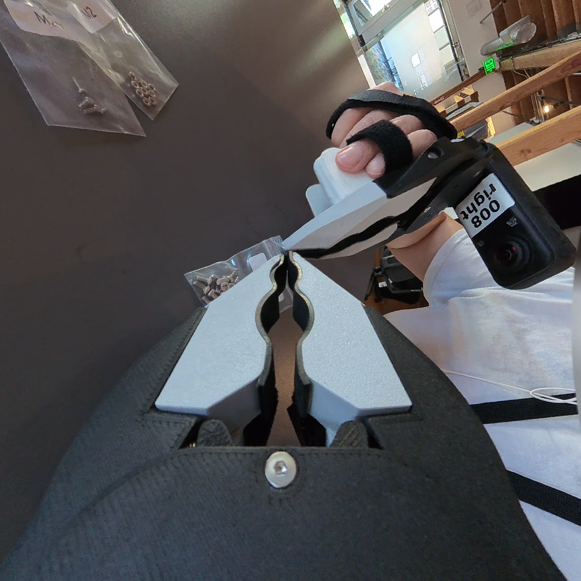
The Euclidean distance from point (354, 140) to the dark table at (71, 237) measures 154 millimetres.
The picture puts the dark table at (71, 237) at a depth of 96 millimetres.
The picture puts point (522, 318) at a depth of 257 millimetres.
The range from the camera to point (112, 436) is 60 millimetres.
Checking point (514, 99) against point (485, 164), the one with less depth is point (485, 164).
